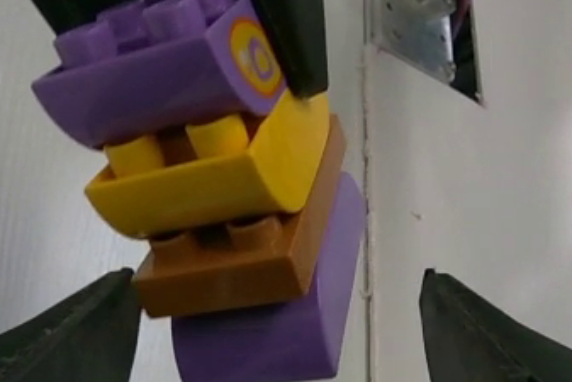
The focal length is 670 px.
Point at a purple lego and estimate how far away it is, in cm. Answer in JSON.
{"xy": [182, 55], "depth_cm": 9.9}
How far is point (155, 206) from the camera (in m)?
0.112
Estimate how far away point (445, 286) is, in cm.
13.4
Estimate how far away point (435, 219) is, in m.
0.458
